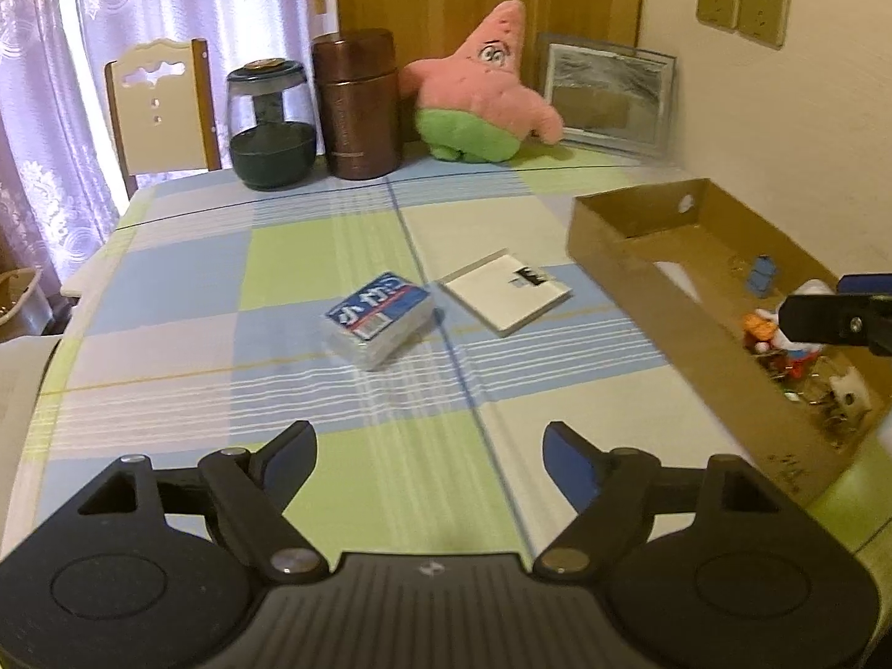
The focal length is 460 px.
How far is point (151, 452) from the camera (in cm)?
27.9
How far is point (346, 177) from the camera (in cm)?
58.5
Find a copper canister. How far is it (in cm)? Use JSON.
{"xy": [358, 103], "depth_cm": 52.3}
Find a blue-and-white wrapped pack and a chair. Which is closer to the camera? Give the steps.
Blue-and-white wrapped pack: pixel (380, 320), depth ≈ 34.5 cm
Chair: pixel (160, 109), depth ≈ 100.0 cm
Compare the depths: 34.5 < 100.0
Closer to the camera: blue-and-white wrapped pack
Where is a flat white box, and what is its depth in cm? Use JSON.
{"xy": [506, 291], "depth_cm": 40.6}
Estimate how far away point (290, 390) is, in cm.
32.8
